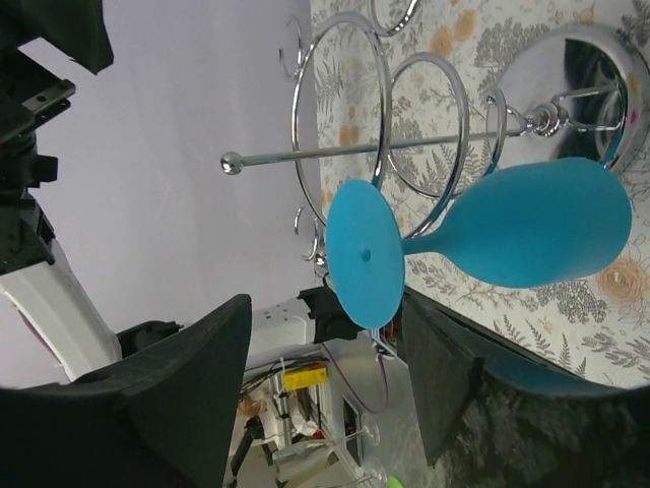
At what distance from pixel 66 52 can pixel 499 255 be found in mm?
351

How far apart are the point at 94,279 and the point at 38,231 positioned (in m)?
0.43

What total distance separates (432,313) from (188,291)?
82.2cm

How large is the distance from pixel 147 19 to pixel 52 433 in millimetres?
849

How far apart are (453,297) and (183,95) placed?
62.3 cm

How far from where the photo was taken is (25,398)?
4.3 cm

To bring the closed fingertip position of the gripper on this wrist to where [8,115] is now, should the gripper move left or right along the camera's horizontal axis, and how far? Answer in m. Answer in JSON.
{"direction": "left", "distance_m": 0.221}

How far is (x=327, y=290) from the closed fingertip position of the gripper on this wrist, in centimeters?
53.2

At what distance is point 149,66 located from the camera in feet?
2.40

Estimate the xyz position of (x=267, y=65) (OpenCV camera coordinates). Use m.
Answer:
(-0.126, -0.379, 0.820)

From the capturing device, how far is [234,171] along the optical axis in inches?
9.28

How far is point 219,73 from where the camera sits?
30.90 inches

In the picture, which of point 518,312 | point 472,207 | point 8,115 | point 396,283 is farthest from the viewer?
point 518,312

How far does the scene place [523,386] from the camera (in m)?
0.06

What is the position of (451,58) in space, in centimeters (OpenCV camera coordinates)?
(14.6, -22.5, 46.7)

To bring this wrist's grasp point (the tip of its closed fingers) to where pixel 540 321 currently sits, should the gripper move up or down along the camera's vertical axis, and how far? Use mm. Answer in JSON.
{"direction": "down", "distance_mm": 59}

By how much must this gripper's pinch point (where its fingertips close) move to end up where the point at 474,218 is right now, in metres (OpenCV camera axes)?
(0.083, -0.036, 0.075)

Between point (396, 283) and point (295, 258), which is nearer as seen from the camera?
point (396, 283)

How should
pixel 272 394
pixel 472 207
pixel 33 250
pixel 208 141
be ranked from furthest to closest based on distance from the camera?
pixel 272 394 → pixel 208 141 → pixel 33 250 → pixel 472 207

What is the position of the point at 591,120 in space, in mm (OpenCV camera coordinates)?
(217, -106, 324)

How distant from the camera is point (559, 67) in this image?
336 mm

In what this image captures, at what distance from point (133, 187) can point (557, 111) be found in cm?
71.8

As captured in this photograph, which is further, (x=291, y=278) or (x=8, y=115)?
(x=291, y=278)

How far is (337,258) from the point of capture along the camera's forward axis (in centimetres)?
22.6

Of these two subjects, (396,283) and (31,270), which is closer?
(396,283)

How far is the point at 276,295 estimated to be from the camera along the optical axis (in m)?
0.96

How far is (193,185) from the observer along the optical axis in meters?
0.81
